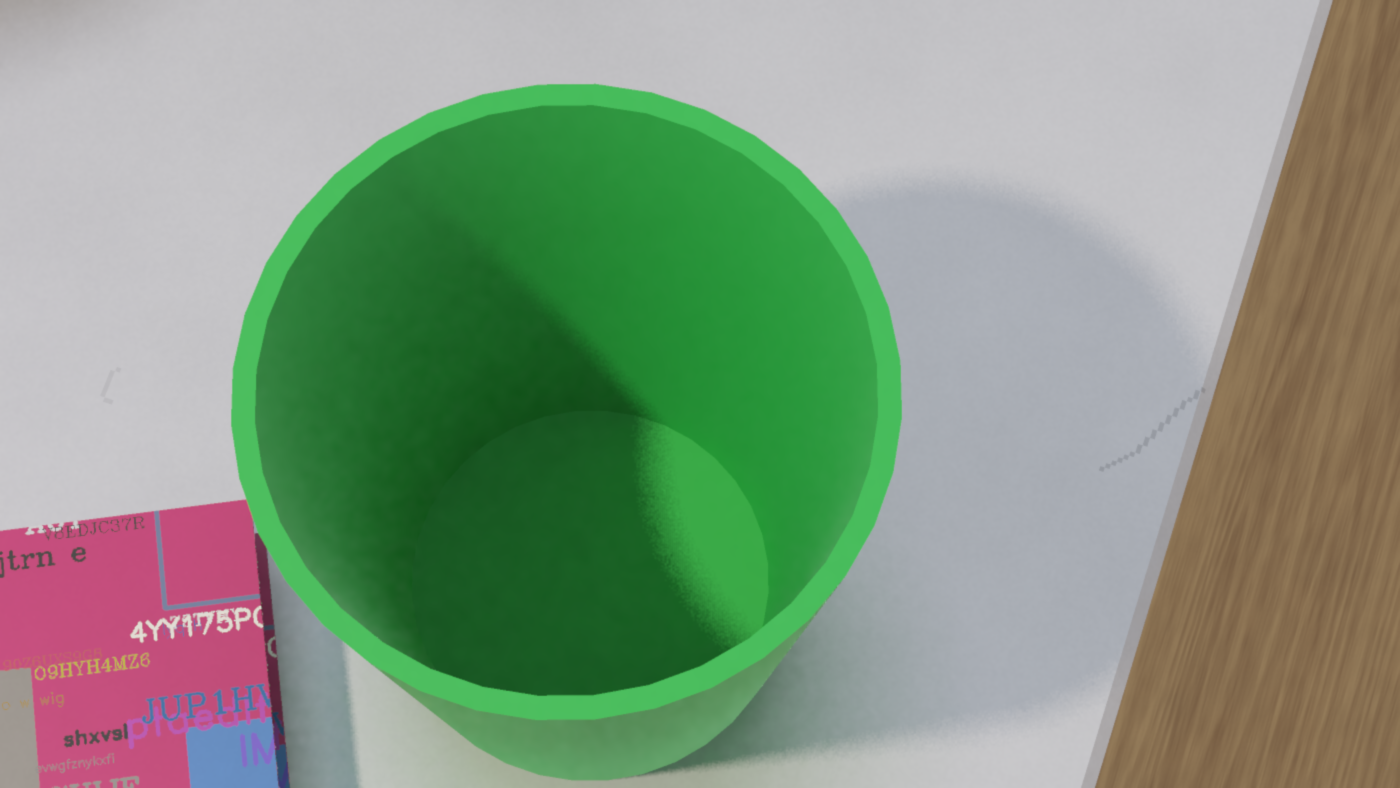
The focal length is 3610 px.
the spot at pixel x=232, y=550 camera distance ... 52.1 centimeters
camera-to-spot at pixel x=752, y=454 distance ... 52.6 centimeters
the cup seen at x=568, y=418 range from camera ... 54.2 centimeters
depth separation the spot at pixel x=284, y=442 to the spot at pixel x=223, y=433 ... 8.1 centimeters
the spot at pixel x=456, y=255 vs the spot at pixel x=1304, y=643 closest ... The spot at pixel x=456, y=255
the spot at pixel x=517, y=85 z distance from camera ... 56.4 centimeters
